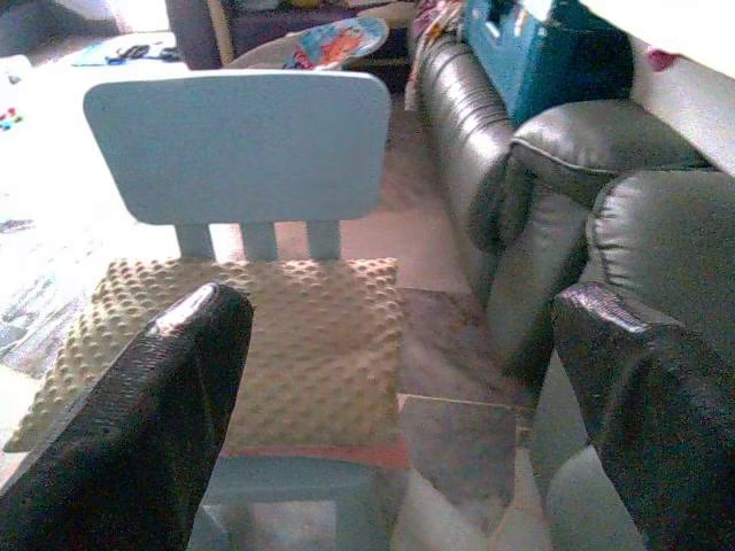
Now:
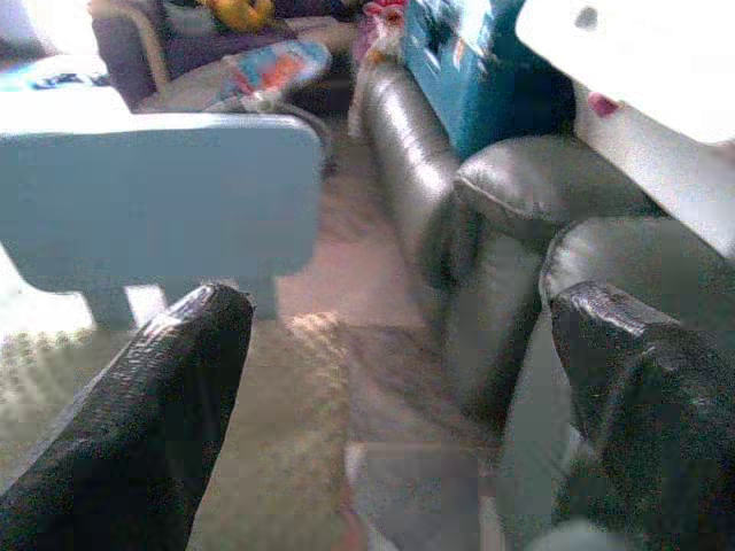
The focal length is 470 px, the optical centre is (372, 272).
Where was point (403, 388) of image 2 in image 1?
[447, 348]
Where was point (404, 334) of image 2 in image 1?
[449, 299]
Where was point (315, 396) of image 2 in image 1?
[374, 324]
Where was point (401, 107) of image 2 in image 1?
[459, 80]
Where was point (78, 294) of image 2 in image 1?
[172, 227]
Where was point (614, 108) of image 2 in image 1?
[670, 62]
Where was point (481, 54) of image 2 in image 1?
[543, 21]
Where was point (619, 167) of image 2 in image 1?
[673, 127]
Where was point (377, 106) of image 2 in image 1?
[435, 80]
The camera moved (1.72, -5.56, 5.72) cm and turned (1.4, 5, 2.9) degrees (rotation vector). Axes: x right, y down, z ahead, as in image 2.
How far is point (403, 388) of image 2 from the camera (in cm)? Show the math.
In image 1: (447, 348)
Lens distortion: small
Without the rotation = (447, 348) rotated by (-1.4, -5, -2.9) degrees = (410, 356)
Parallax in y = 356 - 388 = -32 px
Pixels from centre = 356 - 272 = 84 px
Depth = (focal length * move down - pixels from centre * move ahead) / parallax = (470 * (-5.56) - 84 * 5.72) / (-32) = (-2613.2 - 480.48) / (-32) = -3093.68 / (-32) = 96.7 cm
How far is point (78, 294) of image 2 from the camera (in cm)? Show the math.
In image 1: (172, 227)
Lens distortion: small
Without the rotation = (172, 227) rotated by (-1.4, -5, -2.9) degrees = (120, 249)
Parallax in y = 249 - 294 = -45 px
Pixels from centre = 249 - 272 = -23 px
Depth = (focal length * move down - pixels from centre * move ahead) / parallax = (470 * (-5.56) - (-23) * 5.72) / (-45) = (-2613.2 - (-131.56)) / (-45) = -2481.64 / (-45) = 55.1 cm
